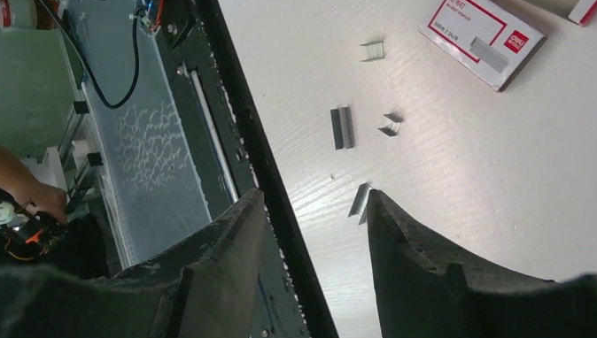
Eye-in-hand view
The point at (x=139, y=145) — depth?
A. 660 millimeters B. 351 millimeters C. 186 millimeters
A

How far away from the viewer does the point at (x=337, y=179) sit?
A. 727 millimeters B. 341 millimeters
B

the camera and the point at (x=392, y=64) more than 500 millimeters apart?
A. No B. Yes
A

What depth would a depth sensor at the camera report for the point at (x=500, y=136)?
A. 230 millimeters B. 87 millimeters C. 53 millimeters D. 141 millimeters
A

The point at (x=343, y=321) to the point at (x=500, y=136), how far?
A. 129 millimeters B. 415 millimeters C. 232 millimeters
C

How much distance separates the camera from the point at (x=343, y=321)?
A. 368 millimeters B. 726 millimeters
A

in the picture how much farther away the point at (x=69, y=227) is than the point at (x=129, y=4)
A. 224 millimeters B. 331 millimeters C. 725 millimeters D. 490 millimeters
D

